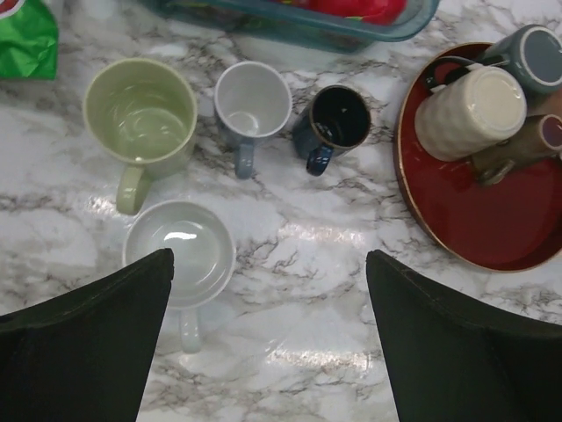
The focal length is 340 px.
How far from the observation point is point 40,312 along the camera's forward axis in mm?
81

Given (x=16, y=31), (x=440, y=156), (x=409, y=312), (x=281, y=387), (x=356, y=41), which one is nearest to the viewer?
(x=409, y=312)

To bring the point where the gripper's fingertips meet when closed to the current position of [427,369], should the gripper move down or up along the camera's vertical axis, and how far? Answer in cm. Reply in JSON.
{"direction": "down", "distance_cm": 2.1}

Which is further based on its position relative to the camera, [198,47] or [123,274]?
[198,47]

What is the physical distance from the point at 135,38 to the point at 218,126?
152 millimetres

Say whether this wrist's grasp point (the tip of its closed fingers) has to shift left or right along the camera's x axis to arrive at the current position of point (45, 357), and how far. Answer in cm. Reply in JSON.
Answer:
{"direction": "left", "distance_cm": 4.3}

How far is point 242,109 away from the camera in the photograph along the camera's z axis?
0.379 meters

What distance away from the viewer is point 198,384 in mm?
346

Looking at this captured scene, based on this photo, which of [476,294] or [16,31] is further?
[476,294]

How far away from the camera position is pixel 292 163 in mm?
394

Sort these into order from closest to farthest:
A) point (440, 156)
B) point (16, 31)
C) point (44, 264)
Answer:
point (16, 31) < point (44, 264) < point (440, 156)

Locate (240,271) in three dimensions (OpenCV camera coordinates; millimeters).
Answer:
(-46, 60, 368)

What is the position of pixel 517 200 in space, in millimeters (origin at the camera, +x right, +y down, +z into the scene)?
(320, -20, 465)

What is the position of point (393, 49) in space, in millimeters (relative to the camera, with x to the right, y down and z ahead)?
(144, -215, 444)

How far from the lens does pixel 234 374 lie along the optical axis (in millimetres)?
355

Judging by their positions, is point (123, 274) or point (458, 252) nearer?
point (123, 274)

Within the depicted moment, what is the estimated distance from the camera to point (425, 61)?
0.455 meters

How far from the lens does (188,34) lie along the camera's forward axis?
1.244 feet

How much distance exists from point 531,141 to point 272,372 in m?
0.384

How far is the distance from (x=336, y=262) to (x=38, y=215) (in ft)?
1.014

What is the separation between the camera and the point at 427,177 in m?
0.432

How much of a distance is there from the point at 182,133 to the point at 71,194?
0.409ft

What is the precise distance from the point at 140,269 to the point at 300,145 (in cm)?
26.6

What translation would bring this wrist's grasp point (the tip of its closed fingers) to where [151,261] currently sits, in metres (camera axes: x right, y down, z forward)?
(-0.043, -0.002, -0.021)

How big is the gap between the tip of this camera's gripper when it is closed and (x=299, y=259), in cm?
23.9

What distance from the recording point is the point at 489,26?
19.27 inches

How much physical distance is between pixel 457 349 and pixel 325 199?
1.084 feet
